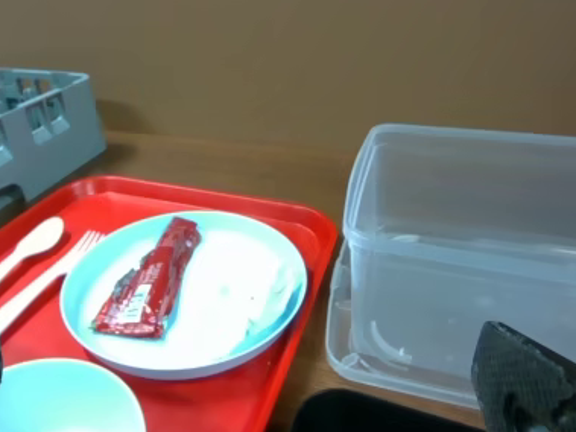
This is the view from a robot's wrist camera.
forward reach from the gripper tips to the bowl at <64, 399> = 11.9 centimeters
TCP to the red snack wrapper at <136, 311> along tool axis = 20.7 centimeters
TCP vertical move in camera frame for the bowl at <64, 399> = Down
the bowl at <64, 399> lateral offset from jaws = 9.6 centimeters left
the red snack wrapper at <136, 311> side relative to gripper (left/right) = Left
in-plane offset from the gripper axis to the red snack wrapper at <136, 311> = 7.5 centimeters left / 17.4 centimeters down
